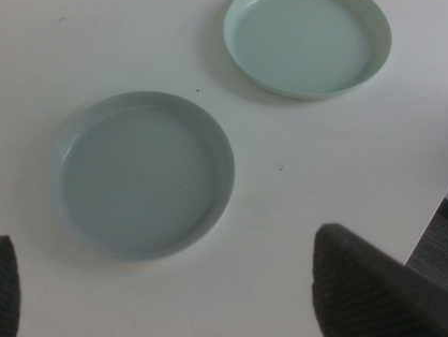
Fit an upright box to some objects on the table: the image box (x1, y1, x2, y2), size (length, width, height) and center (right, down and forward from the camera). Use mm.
1. gray round plate: [49, 91, 234, 261], [190, 180, 17], [-83, 1, 490] mm

